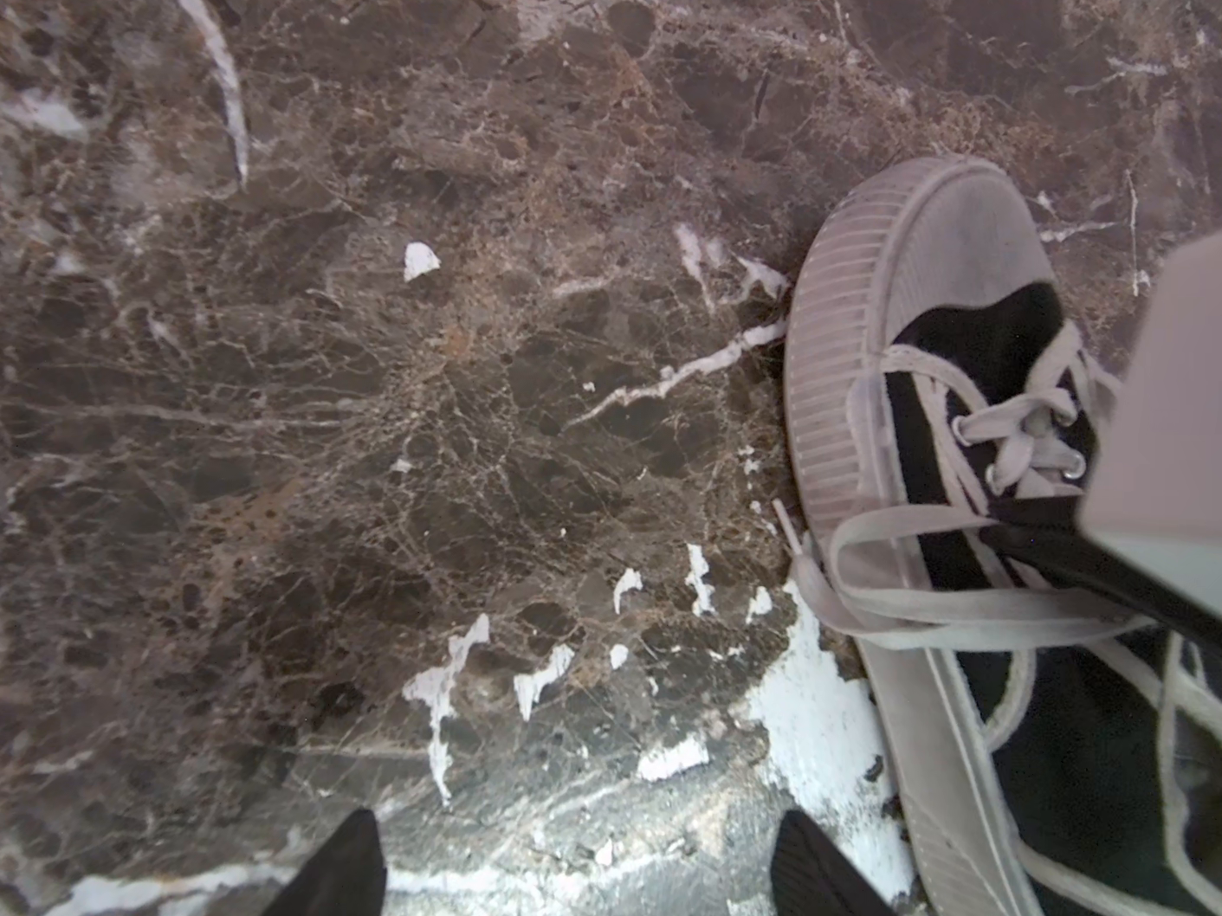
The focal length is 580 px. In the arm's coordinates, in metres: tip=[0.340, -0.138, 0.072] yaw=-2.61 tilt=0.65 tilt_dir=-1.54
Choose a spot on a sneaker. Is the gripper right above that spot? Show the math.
Sneaker: pixel (1124, 860)
Spot straight below the gripper: (482, 737)
Error right in the image ≈ 0.153 m
Error up in the image ≈ -0.027 m
Image right, in the arm's axes = (cos(yaw), sin(yaw)) = (cos(-2.61), sin(-2.61)) = (-0.862, -0.507)
Image up, in the arm's axes = (-sin(yaw), cos(yaw)) = (0.507, -0.862)
Move = error right × image right + error up × image up = 0.153 × (-0.862, -0.507) + (-0.027) × (0.507, -0.862) = (-0.146, -0.054) m
Goal = tip + move = (0.340, -0.138) + (-0.146, -0.054) = (0.194, -0.192) m
Distance to move = √((-0.146)² + (-0.054)²) = 0.156 m
Lined up (within 0.02 m)? 0.156 ≥ 0.02, so no
